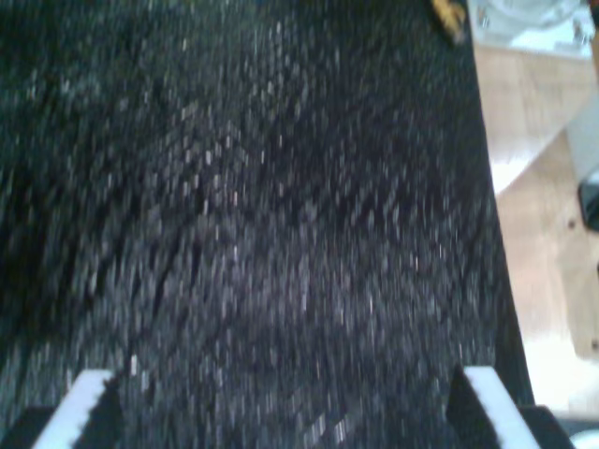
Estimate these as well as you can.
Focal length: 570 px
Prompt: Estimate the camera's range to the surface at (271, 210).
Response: 0.33 meters.

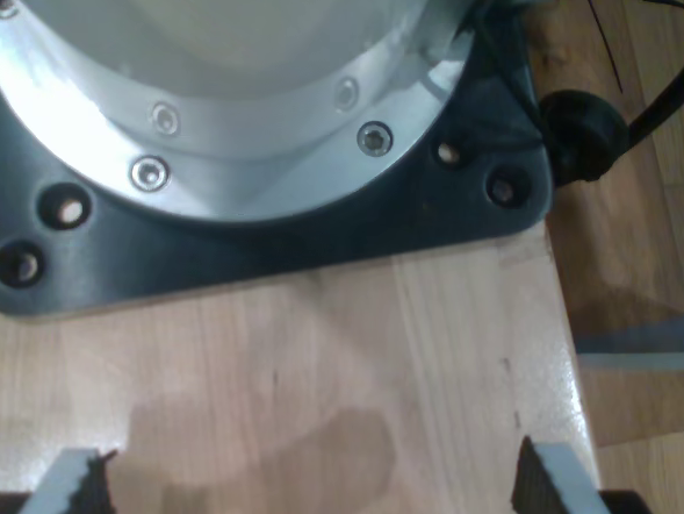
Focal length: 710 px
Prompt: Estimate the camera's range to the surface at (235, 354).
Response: 0.18 meters.

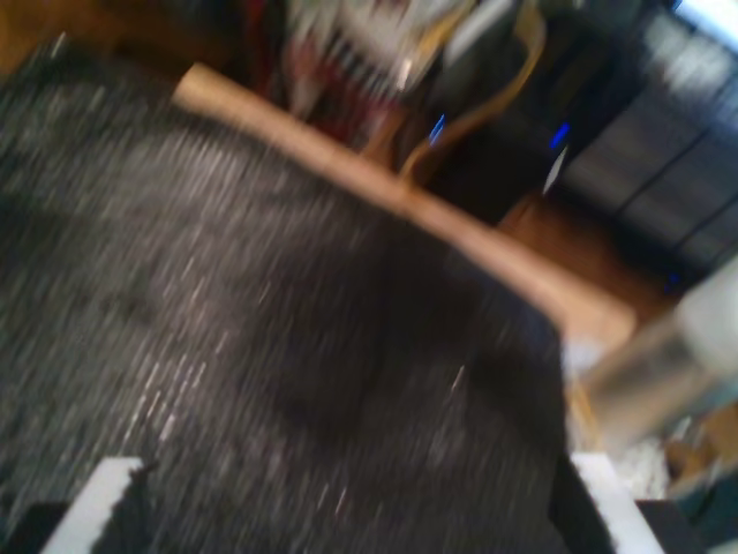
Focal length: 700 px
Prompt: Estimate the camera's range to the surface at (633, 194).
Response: 2.58 meters.

